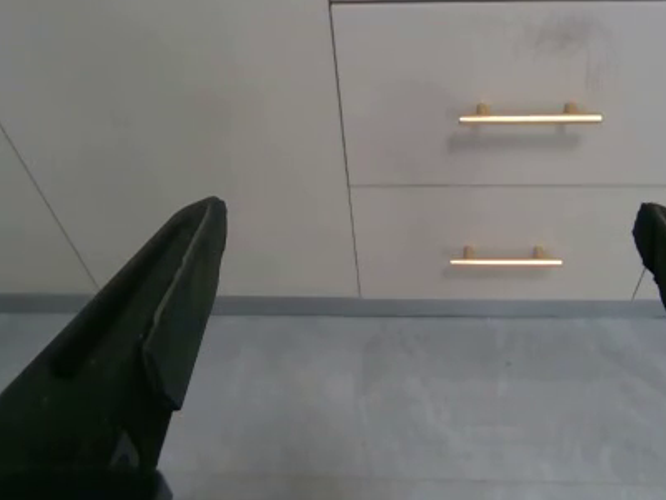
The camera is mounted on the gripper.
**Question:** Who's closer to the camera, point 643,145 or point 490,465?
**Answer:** point 643,145

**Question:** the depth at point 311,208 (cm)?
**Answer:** 70.5

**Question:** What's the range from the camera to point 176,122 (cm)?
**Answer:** 62.9

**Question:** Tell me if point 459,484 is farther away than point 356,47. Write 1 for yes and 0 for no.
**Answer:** 1

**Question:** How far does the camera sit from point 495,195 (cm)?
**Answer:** 66.8

